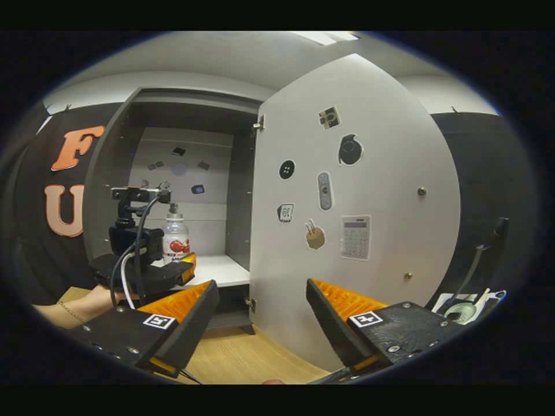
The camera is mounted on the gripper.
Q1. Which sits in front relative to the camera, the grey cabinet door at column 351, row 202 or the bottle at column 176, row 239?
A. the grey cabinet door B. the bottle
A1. A.

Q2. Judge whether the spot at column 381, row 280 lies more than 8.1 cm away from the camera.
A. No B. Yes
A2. B.

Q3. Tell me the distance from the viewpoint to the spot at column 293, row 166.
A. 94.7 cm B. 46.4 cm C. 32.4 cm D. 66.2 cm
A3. C.

